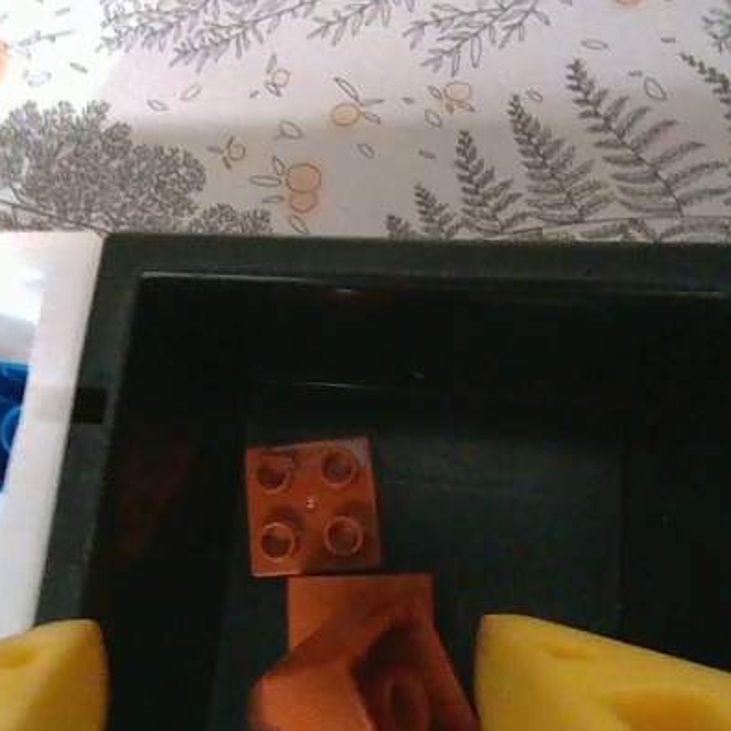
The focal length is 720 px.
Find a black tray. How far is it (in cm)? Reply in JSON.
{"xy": [582, 416], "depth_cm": 18.1}
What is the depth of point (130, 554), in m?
0.138
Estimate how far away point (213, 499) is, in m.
0.175
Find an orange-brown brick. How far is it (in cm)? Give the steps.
Position in the image: (311, 491)
Endpoints: (250, 513), (375, 502)
Size in pixels = sqrt((375 - 250)^2 + (513 - 502)^2) = 125 px
True size: about 3.0 cm
Depth = focal length * true size / size in pixels = 720 * 3.0 / 125 = 17.3 cm
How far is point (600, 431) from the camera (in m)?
0.180
